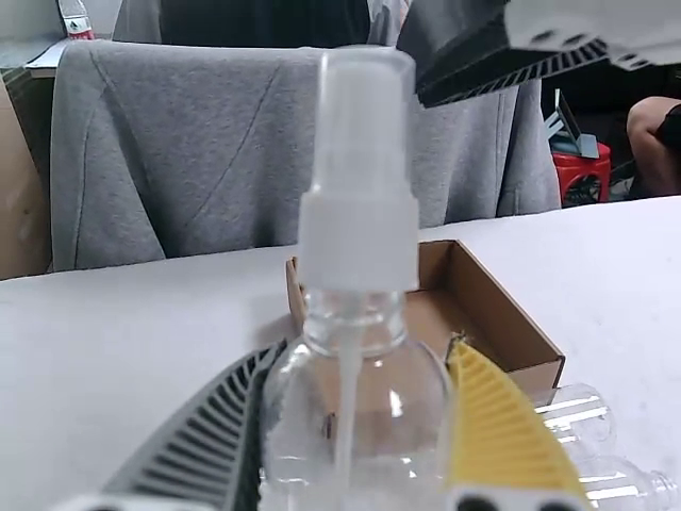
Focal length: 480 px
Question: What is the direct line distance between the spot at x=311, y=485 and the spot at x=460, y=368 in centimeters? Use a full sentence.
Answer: The real-world distance between the spot at x=311, y=485 and the spot at x=460, y=368 is approximately 5 cm.

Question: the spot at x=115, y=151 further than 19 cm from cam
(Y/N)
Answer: Y

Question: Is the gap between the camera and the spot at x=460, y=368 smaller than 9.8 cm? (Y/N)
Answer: N

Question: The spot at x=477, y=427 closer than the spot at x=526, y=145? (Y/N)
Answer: Y

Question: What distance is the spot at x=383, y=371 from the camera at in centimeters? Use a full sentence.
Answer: Relative to the camera, the spot at x=383, y=371 sits at a depth of 12 cm.

